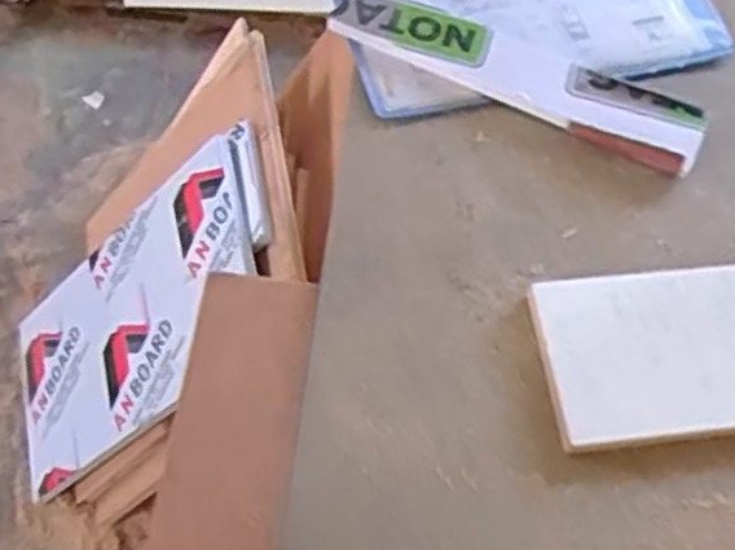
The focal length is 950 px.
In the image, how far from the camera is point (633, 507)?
26.43 inches

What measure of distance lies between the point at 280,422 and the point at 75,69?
1352 mm

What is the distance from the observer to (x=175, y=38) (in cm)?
186.2

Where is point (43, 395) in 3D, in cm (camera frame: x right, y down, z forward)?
(-49.0, 18.2, 143.6)

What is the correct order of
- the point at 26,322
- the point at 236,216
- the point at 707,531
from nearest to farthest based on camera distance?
the point at 707,531, the point at 236,216, the point at 26,322

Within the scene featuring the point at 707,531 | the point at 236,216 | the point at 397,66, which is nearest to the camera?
the point at 707,531

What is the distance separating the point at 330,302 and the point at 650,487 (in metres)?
0.27

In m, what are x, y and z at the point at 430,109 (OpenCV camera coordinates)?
(0.055, -0.145, 0.824)

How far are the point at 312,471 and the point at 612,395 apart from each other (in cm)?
22.7

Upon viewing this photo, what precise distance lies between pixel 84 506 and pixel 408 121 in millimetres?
854

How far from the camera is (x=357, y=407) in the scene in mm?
688

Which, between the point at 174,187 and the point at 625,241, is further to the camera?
the point at 174,187

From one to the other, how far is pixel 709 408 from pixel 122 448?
0.86 m

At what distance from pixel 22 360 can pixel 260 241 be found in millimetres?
542

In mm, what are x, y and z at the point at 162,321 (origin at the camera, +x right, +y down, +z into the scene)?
(-275, 62, 1272)

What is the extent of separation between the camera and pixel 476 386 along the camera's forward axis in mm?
704

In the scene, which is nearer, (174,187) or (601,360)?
(601,360)

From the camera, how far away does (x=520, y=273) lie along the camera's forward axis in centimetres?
75.7

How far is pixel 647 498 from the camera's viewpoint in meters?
0.67

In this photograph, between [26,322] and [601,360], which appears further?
[26,322]

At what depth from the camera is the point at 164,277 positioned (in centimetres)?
129.5

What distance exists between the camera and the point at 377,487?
0.67 meters

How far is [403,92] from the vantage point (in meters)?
0.82
